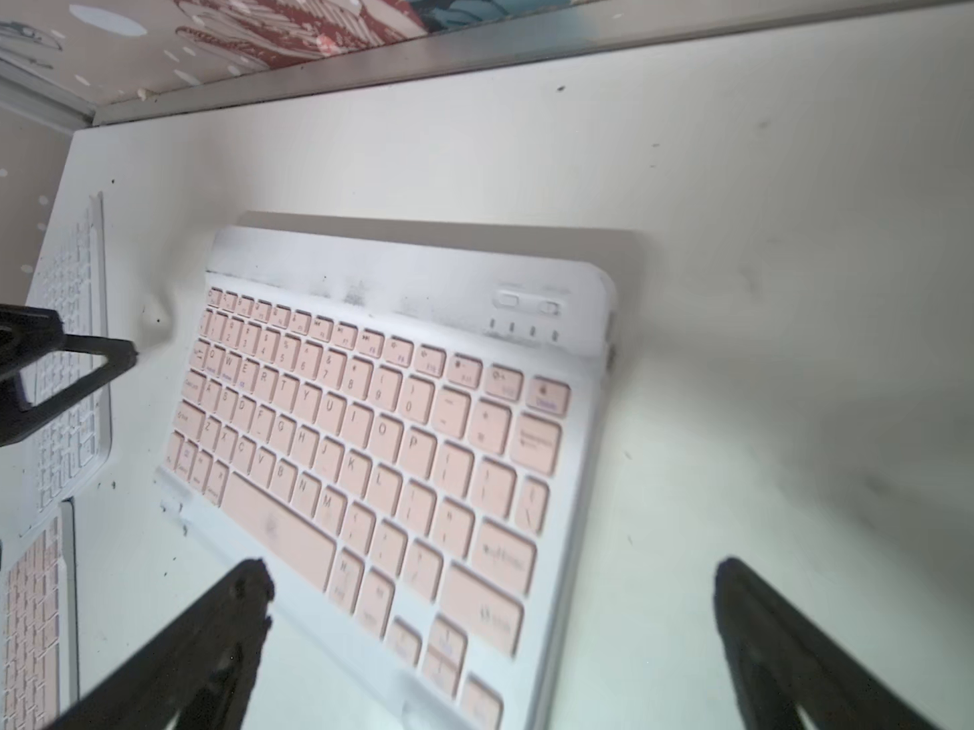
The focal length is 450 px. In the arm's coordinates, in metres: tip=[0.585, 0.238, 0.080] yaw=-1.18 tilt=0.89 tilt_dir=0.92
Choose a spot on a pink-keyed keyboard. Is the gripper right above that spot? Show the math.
Pink-keyed keyboard: pixel (374, 449)
Going straight down, the gripper lands at: (580, 547)
Gap right in the image ≈ -0.082 m
Gap up in the image ≈ 0.026 m
Image right, in the arm's axes = (cos(yaw), sin(yaw)) = (cos(-1.18), sin(-1.18)) = (0.381, -0.925)
Image up, in the arm's axes = (-sin(yaw), cos(yaw)) = (0.925, 0.381)
Move = gap right · image right + gap up · image up = -0.082 · (0.381, -0.925) + 0.026 · (0.925, 0.381) = (-0.007, 0.086) m
Goal = tip + move = (0.585, 0.238) + (-0.007, 0.086) = (0.578, 0.324) m
Length of the move = √((-0.007)² + 0.086²) = 0.086 m
Lined up (within 0.02 m)? 0.086 ≥ 0.02, so no
